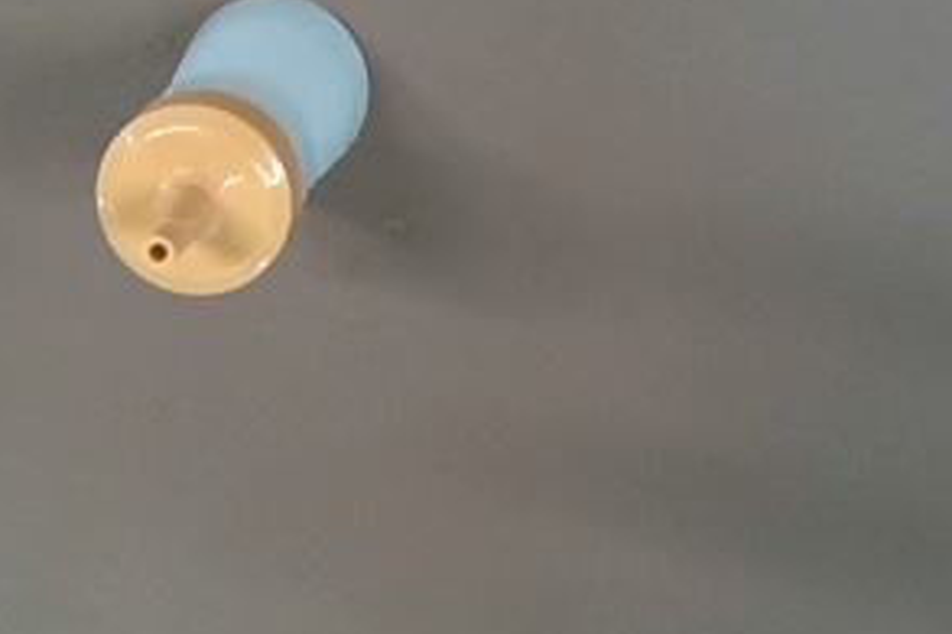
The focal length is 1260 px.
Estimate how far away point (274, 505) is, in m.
0.546
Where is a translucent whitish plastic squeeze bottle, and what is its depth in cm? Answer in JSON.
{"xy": [209, 170], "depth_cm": 32.6}
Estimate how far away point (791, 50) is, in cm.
45.7
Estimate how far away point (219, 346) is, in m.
0.521
